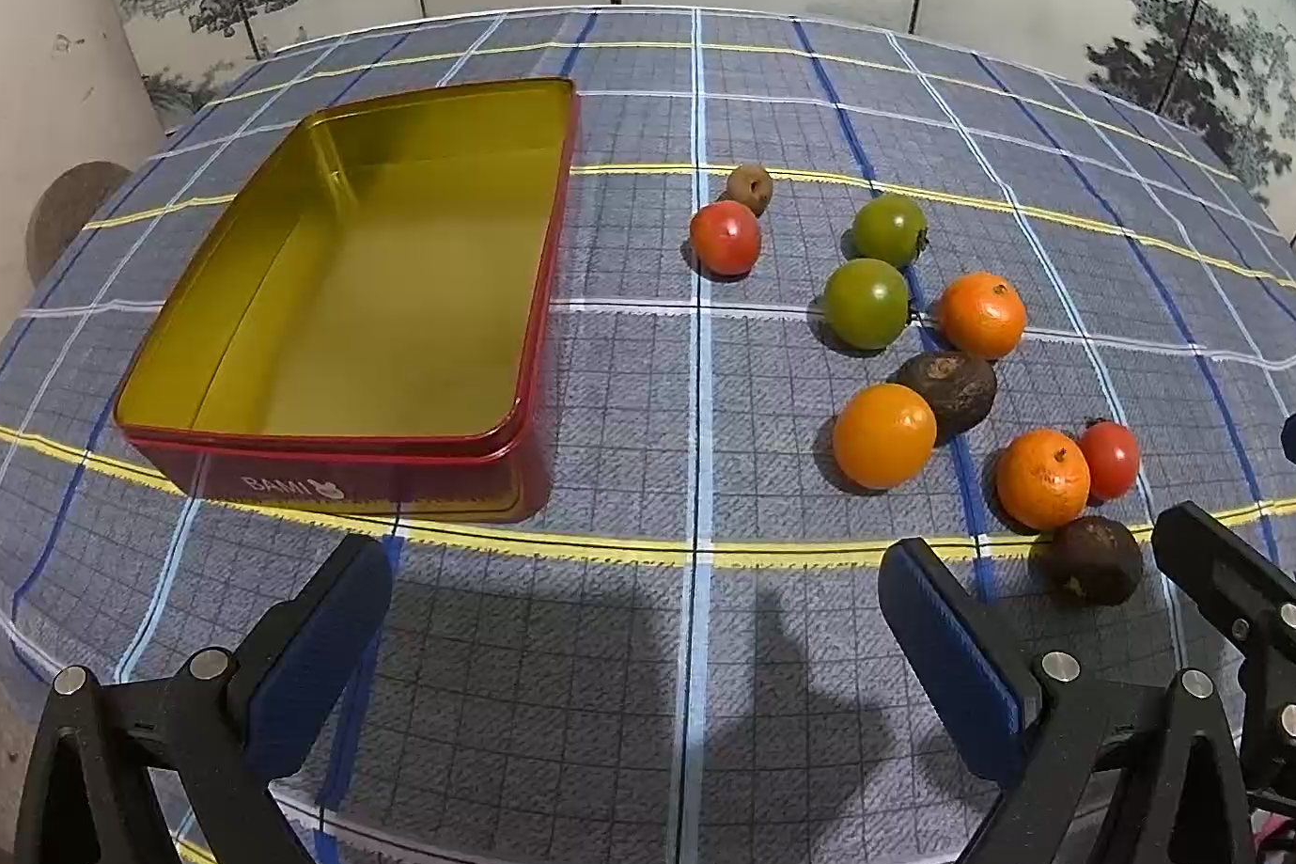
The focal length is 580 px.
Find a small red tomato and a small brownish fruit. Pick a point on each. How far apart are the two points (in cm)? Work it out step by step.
Small red tomato: at (722, 232), depth ≈ 24.1 cm
Small brownish fruit: at (748, 185), depth ≈ 27.3 cm
Gap in the image plane ≈ 3.8 cm
Depth gap = 27.3 - 24.1 = 3.2 cm
Straight-line distance = √(gap in the image plane² + depth gap²) = √(3.8² + 3.2²) = 5.0 cm
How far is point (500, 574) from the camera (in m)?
0.176
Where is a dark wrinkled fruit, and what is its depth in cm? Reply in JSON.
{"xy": [957, 384], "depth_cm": 18.4}
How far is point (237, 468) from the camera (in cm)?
16.3
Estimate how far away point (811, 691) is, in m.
0.148
